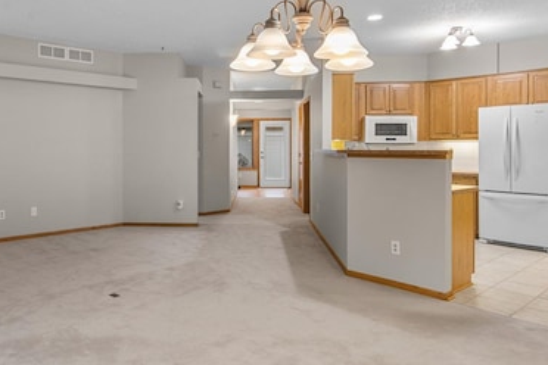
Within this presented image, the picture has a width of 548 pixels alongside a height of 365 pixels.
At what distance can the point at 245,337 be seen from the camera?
2.82 meters

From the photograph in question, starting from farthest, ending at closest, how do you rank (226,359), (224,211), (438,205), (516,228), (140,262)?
1. (224,211)
2. (516,228)
3. (140,262)
4. (438,205)
5. (226,359)

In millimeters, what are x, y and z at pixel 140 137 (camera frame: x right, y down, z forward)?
(-2052, -687, 6291)

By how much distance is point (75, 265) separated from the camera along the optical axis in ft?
13.8

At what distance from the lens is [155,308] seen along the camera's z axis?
322 centimetres

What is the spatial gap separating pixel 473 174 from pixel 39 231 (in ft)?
19.6

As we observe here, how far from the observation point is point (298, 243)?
5.72 meters

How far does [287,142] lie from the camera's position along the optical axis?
44.7ft

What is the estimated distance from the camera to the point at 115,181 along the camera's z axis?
6.26 meters

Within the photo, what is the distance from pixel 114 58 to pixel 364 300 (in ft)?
15.8

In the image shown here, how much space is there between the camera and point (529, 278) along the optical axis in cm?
448

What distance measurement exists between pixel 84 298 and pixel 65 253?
1.56 meters

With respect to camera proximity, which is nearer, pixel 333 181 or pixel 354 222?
pixel 354 222

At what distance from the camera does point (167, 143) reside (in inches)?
249

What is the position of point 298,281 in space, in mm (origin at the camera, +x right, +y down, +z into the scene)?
(190, 891, 4058)

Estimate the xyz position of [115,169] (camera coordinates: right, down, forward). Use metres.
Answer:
(-2.42, -0.19, 6.24)

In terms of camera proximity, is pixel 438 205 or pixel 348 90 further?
pixel 348 90

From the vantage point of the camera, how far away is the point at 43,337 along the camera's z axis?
2.62 m

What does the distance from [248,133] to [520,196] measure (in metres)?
8.78

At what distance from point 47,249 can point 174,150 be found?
91.8 inches

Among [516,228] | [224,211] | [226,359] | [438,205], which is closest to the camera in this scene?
[226,359]

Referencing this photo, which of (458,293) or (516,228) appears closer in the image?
(458,293)

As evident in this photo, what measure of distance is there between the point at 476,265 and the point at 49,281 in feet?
14.0
